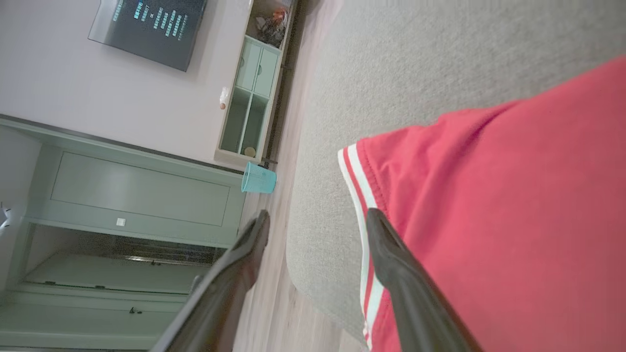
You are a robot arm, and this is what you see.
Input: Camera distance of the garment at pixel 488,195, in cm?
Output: ~11.5 centimeters
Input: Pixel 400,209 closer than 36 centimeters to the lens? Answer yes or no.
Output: yes
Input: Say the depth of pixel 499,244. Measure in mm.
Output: ~109 millimeters
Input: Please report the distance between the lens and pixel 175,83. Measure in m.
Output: ~2.078 meters
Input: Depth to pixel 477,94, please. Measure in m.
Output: ~0.122 meters
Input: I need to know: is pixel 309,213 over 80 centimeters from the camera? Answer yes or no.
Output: no
